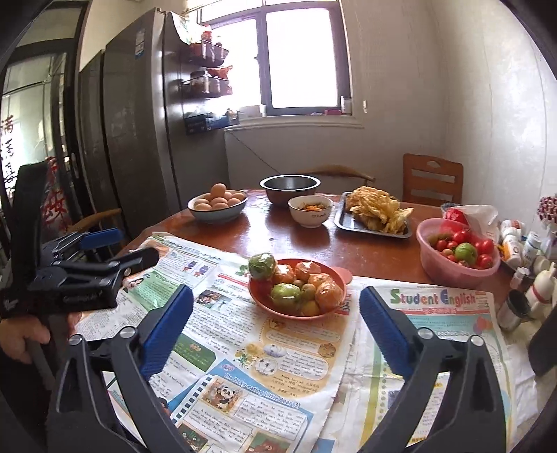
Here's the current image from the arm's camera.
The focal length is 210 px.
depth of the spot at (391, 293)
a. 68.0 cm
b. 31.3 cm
b. 31.3 cm
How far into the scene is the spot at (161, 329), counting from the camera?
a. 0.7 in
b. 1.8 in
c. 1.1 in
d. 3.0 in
d. 3.0 in
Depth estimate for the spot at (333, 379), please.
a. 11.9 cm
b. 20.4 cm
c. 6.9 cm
b. 20.4 cm
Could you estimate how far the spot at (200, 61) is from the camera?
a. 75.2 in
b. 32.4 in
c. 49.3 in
b. 32.4 in
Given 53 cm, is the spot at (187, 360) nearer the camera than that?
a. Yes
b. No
a. Yes
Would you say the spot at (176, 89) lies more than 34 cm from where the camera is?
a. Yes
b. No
a. Yes
